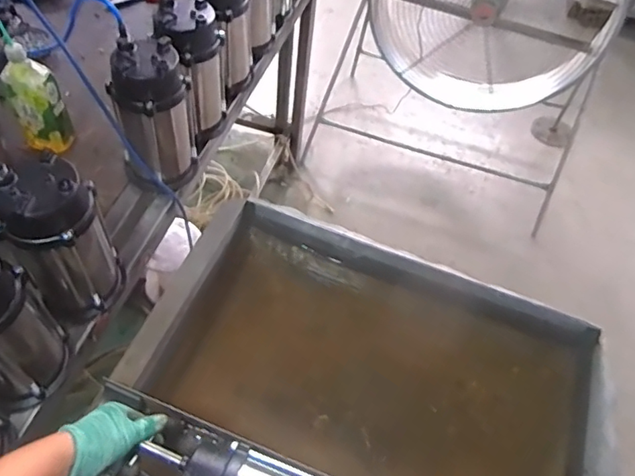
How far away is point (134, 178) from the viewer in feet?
3.340

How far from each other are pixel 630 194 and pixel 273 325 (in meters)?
1.865

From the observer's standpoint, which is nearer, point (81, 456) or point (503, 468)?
point (81, 456)

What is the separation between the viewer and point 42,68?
3.022 feet

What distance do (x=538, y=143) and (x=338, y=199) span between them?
97.5 centimetres

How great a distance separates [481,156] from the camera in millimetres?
2245

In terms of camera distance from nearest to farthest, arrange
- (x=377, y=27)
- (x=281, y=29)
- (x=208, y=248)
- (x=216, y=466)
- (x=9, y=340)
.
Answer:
(x=216, y=466)
(x=9, y=340)
(x=208, y=248)
(x=281, y=29)
(x=377, y=27)

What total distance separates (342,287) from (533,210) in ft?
4.036

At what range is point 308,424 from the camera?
966 mm

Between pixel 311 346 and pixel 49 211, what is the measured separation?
1.817ft

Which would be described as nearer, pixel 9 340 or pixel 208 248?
pixel 9 340

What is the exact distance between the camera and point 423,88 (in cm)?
204.2

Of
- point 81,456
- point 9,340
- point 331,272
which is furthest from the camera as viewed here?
point 331,272

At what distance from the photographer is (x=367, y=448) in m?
0.936

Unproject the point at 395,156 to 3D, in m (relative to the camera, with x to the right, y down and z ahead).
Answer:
(0.328, -0.344, 2.214)

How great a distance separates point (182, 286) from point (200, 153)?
0.321 meters

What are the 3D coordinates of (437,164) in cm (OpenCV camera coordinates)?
(49.2, -30.2, 216.8)

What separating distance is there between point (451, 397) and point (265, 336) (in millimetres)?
378

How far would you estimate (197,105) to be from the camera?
1.032 metres

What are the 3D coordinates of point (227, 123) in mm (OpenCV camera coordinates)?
(-202, -255, 1144)

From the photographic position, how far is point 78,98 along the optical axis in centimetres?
113.4

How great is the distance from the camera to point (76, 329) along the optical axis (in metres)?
0.808
